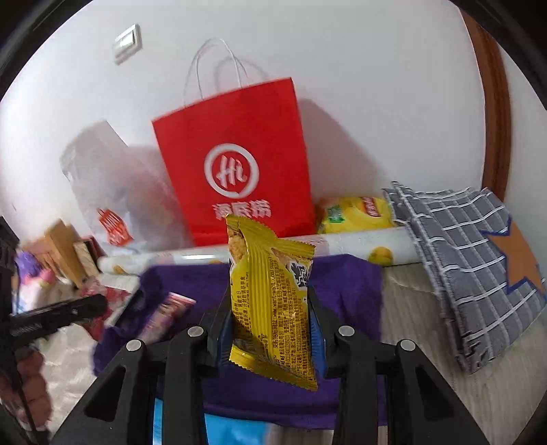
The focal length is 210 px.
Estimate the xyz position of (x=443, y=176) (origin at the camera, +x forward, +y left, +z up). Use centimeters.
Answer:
(33.5, -38.6, 13.7)

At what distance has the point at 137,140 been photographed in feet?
1.273

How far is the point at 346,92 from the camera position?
0.294m

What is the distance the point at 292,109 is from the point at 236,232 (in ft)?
0.688

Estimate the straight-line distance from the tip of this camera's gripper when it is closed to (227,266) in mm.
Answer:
193

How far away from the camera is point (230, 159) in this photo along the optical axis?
0.950ft

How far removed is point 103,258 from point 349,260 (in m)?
0.531

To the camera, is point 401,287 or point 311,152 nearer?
point 401,287

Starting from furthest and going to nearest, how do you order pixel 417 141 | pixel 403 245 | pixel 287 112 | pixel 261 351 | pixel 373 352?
pixel 417 141, pixel 403 245, pixel 287 112, pixel 261 351, pixel 373 352

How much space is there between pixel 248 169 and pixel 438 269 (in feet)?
0.950

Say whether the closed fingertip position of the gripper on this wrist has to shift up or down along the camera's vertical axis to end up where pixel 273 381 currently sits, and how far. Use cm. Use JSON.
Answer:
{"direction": "down", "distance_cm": 10.7}

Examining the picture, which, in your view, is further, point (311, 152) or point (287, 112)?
point (311, 152)

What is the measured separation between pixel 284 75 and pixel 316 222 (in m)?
0.273

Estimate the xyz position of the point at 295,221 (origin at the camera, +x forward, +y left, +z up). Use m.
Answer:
(0.326, -0.039, 0.026)

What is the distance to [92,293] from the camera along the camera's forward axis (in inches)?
5.96

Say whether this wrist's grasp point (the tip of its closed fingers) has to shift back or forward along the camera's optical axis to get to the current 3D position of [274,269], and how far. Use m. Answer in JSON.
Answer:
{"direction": "back", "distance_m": 0.034}

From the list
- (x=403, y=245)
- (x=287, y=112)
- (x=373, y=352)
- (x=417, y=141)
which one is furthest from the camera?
(x=417, y=141)

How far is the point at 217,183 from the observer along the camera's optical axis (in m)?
0.317

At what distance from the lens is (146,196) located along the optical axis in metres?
0.350

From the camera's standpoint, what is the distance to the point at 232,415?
0.392 feet

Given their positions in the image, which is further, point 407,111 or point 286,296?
point 407,111

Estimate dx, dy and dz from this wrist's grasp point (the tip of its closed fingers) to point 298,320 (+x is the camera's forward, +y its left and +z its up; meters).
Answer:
(-0.040, -0.012, -0.001)

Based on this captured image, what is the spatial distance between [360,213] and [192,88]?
39.8cm

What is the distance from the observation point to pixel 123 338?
0.221m

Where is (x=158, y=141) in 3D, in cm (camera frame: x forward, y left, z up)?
(28.4, 18.2, 15.8)

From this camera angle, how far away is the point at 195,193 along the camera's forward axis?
0.335 metres
